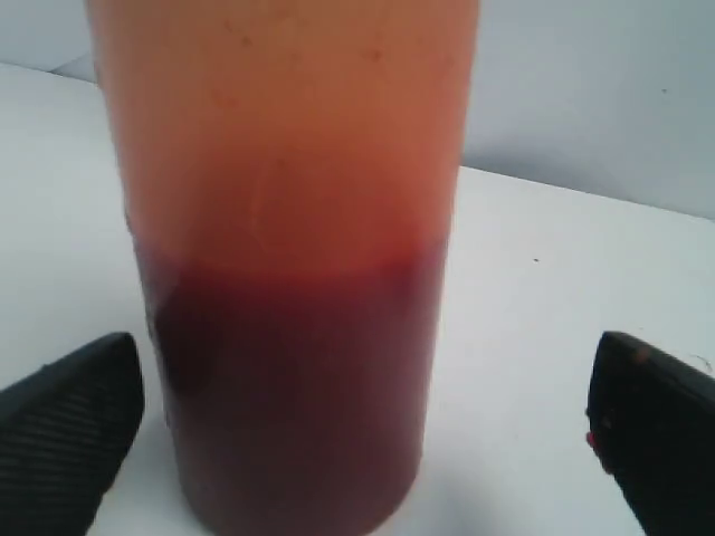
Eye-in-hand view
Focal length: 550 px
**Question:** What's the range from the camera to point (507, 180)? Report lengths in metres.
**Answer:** 0.408 metres

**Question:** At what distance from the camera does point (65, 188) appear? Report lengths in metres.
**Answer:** 0.339 metres

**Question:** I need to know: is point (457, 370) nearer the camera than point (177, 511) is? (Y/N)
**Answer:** N

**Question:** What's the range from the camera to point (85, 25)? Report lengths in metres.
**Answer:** 0.506 metres

